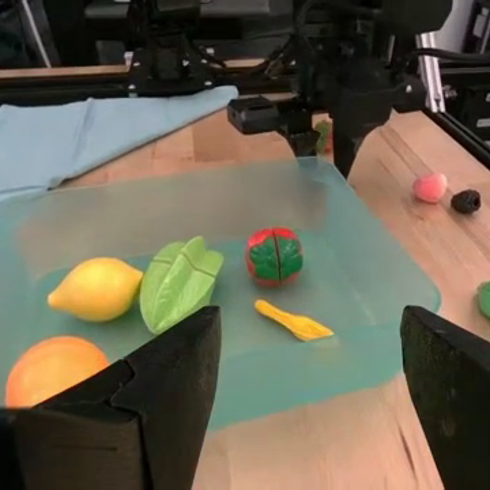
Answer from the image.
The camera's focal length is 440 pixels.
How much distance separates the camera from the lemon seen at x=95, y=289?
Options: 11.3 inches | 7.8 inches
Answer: 11.3 inches
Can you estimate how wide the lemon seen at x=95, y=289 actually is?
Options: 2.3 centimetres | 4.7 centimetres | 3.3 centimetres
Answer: 4.7 centimetres
